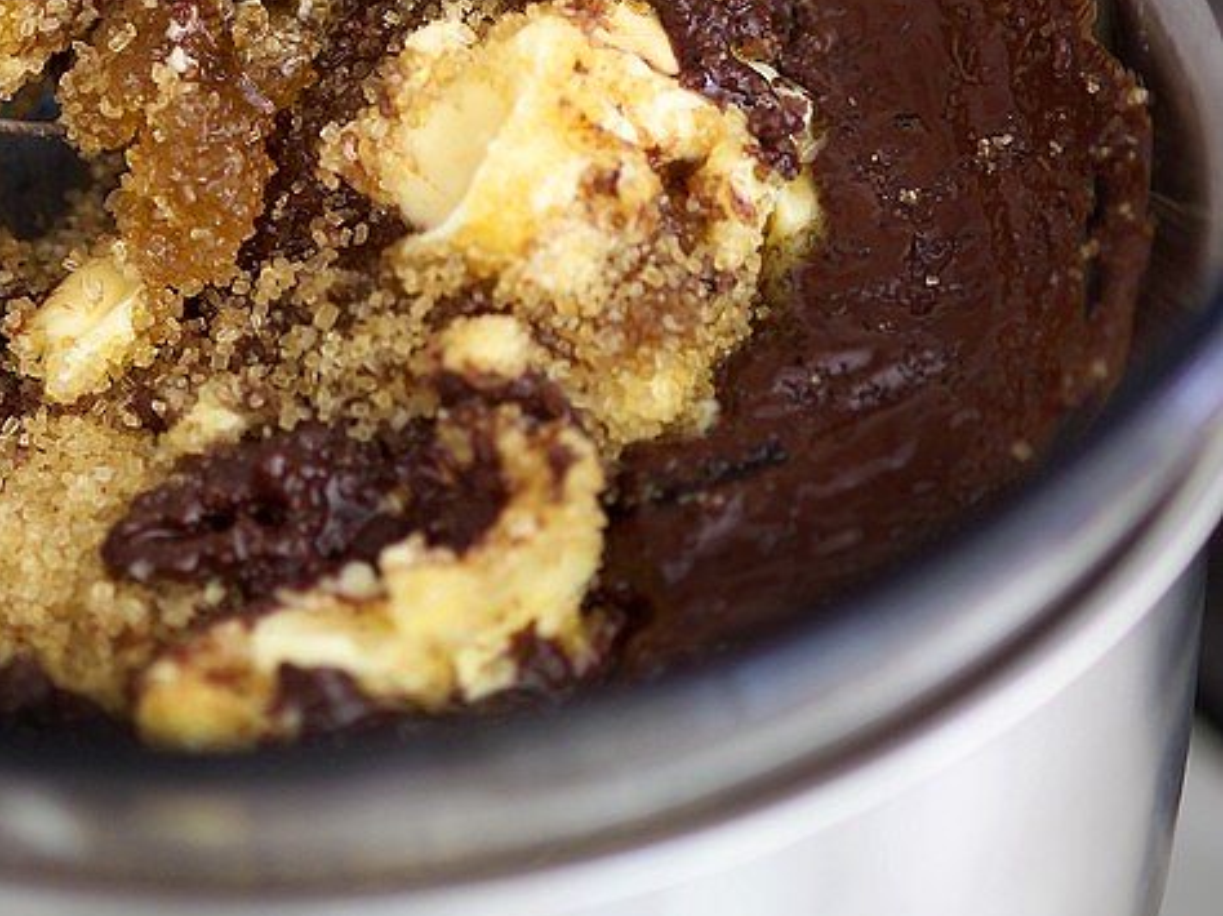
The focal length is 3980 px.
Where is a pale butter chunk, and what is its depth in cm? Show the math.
Position in the image: (579, 192)
Edges: (403, 45), (744, 328)
Size in pixels = √((744 − 403)² + (328 − 45)²) = 443 px
Actual size ≈ 4.1 cm
Distance = focal length × actual size ÷ size in pixels = 3980 × 4.1 ÷ 443 = 36.8 cm
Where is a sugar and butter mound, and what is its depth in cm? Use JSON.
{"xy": [269, 127], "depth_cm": 38.5}
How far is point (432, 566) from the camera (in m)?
0.33
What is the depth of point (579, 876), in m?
0.30
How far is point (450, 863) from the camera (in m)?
0.30
